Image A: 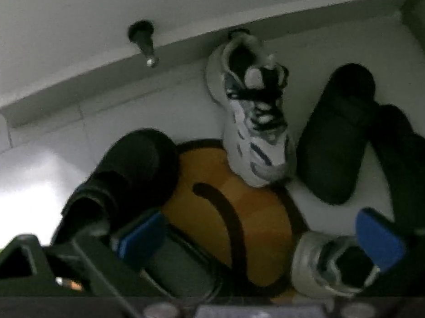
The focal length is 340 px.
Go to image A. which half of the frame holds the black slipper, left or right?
right
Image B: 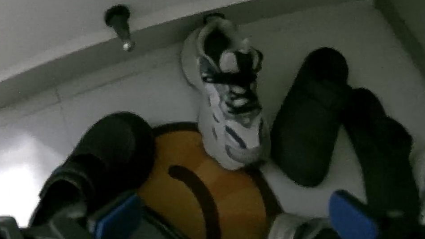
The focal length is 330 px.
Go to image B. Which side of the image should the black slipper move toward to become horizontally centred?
left
